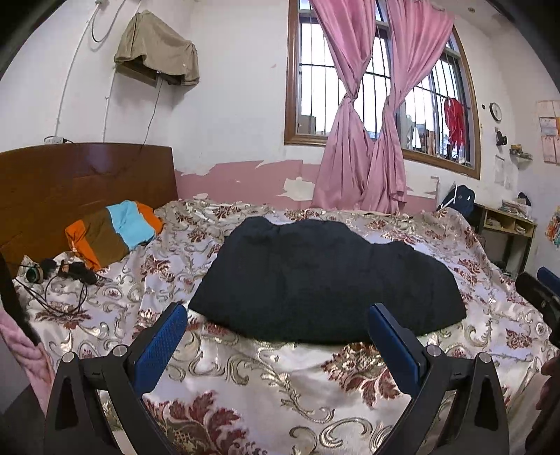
[request] Next: the spot at pixel (336, 395) or the spot at pixel (174, 282), which is closer to the camera?
[A] the spot at pixel (174, 282)
[B] the spot at pixel (336, 395)
[reply] [B]
[request] For this image, determine the depth of the spot at pixel (445, 151).
[A] 222.5 centimeters
[B] 126.4 centimeters
[reply] [B]
[request] Now determine: the spot at pixel (196, 334) or the spot at pixel (183, 322), which is farther from the camera?
[A] the spot at pixel (196, 334)
[B] the spot at pixel (183, 322)
[reply] [A]
[request] Please compute the straight-line distance between the spot at pixel (336, 395) and the spot at pixel (445, 151).
[A] 357.7 centimeters
[B] 660.7 centimeters
[C] 104.9 centimeters
[D] 193.7 centimeters
[reply] [D]
[request] Tell me: the spot at pixel (116, 167) or the spot at pixel (351, 154), which is nearer the camera?
[A] the spot at pixel (116, 167)
[B] the spot at pixel (351, 154)
[reply] [A]
